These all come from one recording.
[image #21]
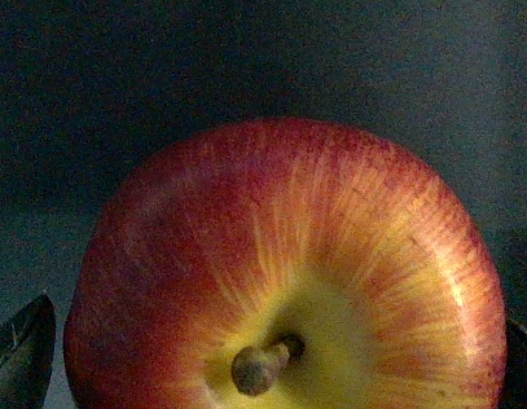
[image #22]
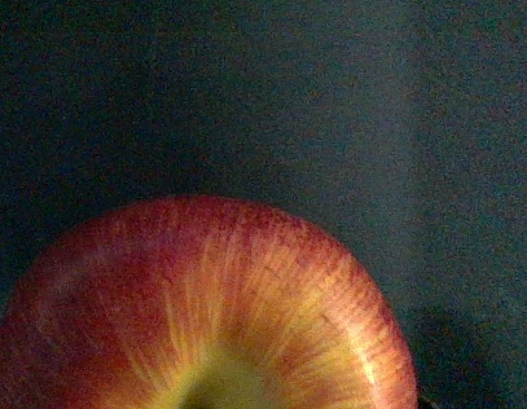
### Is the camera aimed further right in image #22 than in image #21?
yes

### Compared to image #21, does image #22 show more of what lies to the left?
no

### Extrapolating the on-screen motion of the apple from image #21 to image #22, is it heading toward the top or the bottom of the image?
the bottom

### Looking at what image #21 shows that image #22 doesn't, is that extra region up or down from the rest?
down

